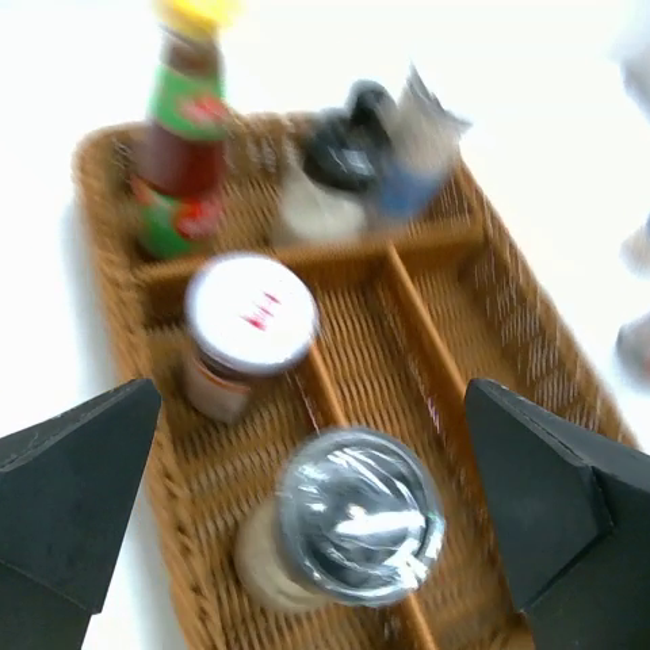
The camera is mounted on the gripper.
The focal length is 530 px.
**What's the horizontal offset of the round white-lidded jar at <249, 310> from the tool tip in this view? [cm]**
Left by 3 cm

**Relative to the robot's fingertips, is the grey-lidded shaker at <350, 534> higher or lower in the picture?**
Lower

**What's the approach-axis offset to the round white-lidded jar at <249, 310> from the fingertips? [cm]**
~9 cm

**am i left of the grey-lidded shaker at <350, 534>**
Yes

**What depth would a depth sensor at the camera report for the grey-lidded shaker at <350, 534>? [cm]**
~18 cm

